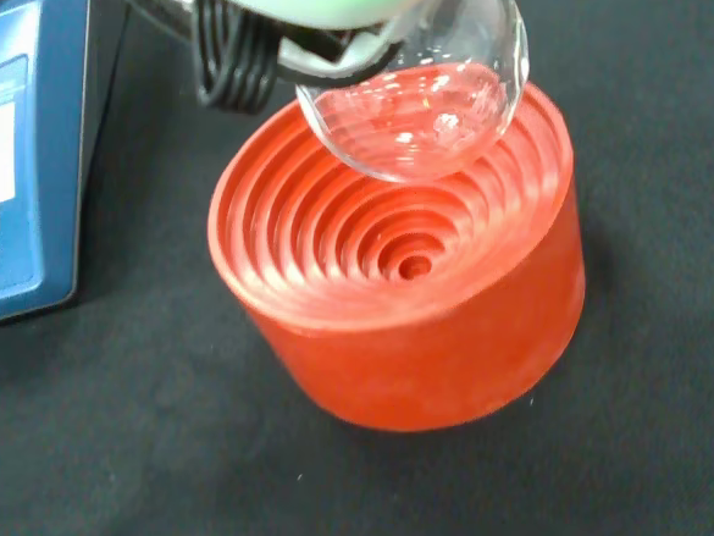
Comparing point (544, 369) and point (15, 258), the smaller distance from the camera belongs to point (544, 369).
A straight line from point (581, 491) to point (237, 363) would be one hundred six millimetres long.
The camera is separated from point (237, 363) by two hundred twenty-seven millimetres.
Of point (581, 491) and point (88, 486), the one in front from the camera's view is point (581, 491).
